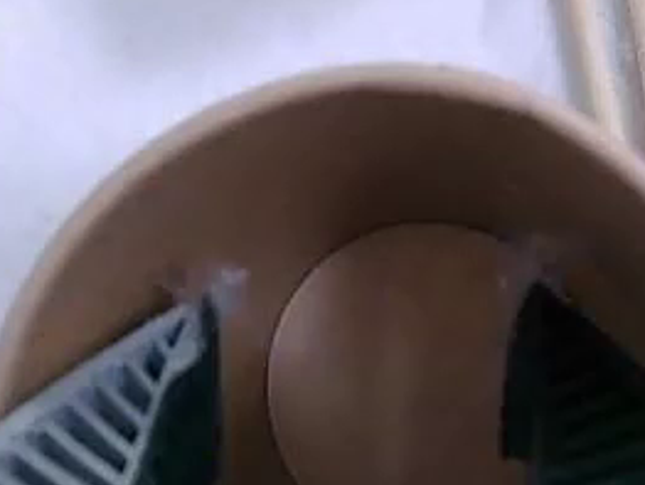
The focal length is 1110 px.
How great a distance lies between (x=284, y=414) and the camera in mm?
174

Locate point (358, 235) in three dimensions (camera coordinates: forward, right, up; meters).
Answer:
(0.168, 0.005, 0.001)

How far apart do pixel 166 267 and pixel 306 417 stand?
0.05 meters

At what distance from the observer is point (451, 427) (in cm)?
16.7

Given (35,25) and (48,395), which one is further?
(35,25)

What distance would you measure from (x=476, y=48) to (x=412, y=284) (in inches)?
2.71

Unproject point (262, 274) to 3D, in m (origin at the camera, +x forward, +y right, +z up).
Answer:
(0.158, -0.009, -0.004)

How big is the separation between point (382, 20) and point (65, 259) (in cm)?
12.6

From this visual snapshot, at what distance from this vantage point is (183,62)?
0.756 ft

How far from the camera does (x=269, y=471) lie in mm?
166

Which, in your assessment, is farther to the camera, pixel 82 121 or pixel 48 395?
pixel 82 121

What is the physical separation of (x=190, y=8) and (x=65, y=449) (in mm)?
150

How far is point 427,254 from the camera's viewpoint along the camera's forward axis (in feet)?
0.55

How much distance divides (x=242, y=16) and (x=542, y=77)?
6.5 cm

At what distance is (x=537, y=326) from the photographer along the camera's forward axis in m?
0.12

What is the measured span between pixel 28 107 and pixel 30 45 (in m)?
0.02

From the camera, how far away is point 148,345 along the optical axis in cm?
12.0

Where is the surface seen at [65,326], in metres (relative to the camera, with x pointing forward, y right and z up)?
(0.119, -0.027, -0.009)

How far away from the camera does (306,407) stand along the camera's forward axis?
17.3 centimetres

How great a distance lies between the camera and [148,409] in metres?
0.11
